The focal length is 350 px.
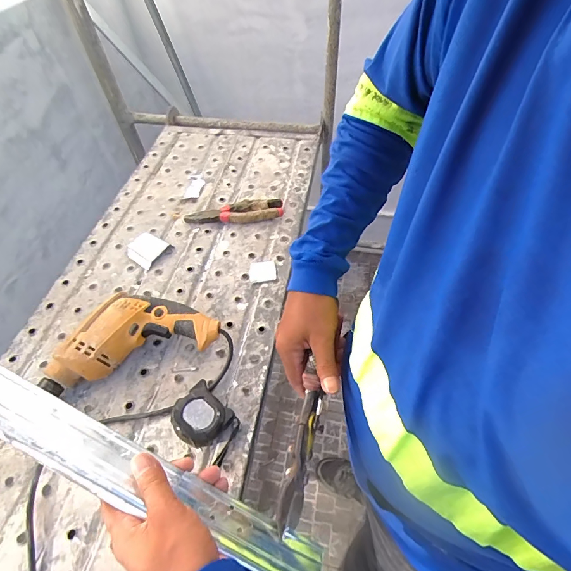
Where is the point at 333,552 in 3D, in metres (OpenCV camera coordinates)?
(0.151, 0.831, 1.098)

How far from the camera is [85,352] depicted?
0.48 metres

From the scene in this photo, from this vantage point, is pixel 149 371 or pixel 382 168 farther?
pixel 149 371

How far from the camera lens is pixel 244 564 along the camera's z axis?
0.28 m

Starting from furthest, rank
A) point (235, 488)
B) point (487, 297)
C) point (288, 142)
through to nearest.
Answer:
point (288, 142) → point (235, 488) → point (487, 297)

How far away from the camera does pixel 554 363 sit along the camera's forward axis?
156 mm

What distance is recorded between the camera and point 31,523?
16.26 inches

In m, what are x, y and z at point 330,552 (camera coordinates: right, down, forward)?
(0.140, 0.830, 1.094)

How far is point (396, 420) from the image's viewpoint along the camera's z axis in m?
0.27

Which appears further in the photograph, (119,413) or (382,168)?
(119,413)

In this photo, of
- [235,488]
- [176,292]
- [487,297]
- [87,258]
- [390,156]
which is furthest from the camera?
[87,258]

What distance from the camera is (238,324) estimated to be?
56.7 centimetres

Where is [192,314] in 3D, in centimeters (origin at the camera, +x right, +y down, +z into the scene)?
(-13.6, 4.3, 51.4)

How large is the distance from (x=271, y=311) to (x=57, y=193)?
751 millimetres

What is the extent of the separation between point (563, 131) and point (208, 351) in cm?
48.1

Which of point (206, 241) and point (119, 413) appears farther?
point (206, 241)

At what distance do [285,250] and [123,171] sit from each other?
91.6 centimetres

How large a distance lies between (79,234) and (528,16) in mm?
1145

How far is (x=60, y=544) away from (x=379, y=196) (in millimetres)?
530

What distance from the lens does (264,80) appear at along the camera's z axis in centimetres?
123.8

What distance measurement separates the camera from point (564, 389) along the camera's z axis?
151 millimetres

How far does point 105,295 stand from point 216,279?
0.631 feet

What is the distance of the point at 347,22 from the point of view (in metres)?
1.02
